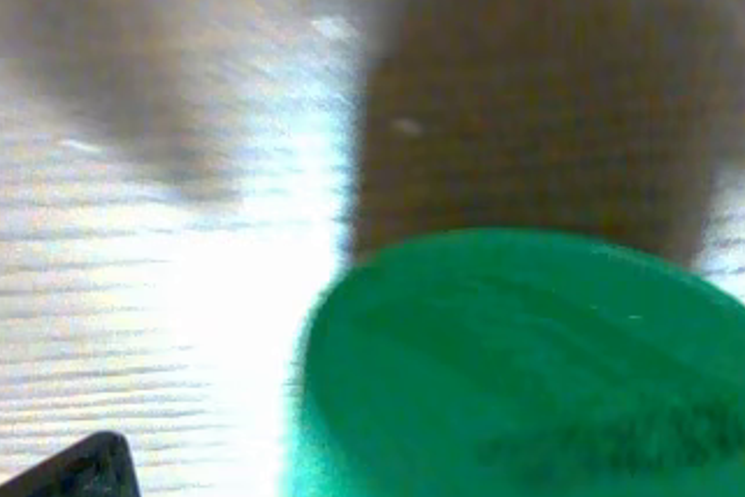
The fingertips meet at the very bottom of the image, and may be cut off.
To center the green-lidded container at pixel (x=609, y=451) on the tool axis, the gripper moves 15 millimetres to the right and 13 millimetres up.
